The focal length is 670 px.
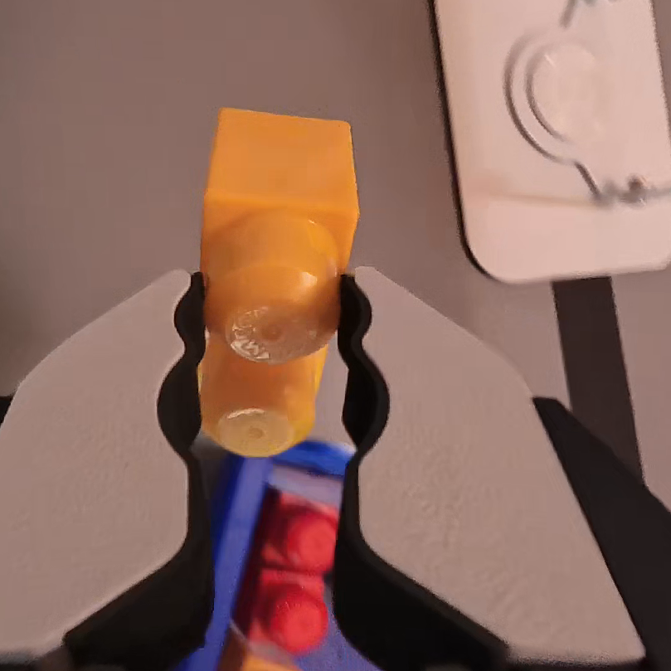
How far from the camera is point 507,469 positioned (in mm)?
85

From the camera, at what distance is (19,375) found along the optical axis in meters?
0.300

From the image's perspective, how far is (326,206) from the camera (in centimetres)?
13.2

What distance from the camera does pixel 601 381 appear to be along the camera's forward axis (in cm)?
43.7

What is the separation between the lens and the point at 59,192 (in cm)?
31.1

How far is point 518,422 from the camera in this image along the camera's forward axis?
9.3 cm

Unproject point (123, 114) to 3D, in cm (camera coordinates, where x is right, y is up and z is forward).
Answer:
(-10.9, 11.2, 32.6)

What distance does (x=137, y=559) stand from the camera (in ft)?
0.229

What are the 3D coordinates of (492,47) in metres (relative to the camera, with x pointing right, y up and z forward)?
(0.093, 0.176, 0.414)

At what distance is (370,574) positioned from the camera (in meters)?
0.072

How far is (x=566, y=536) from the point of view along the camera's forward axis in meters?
0.077

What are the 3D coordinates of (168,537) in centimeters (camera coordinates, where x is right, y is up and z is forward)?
(-1.9, -2.2, 7.2)
